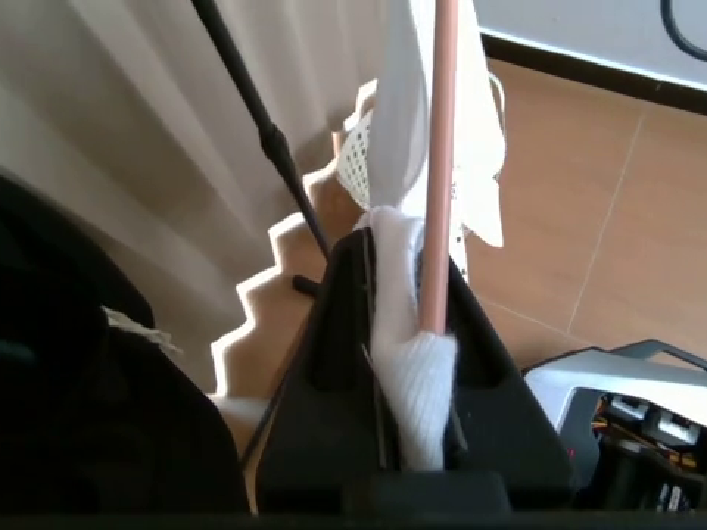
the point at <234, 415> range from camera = 1.32m
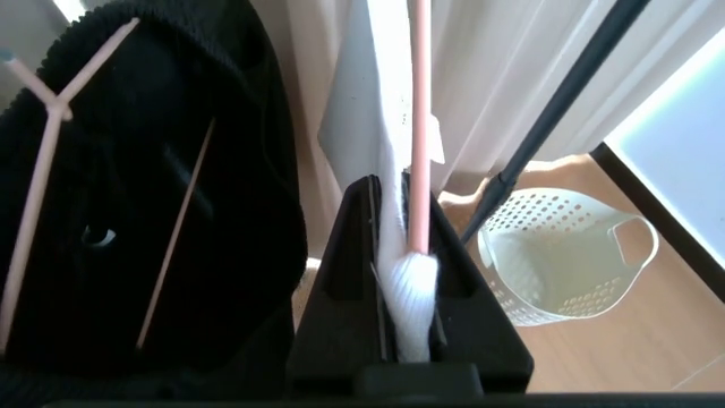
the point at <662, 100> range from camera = 1.19m
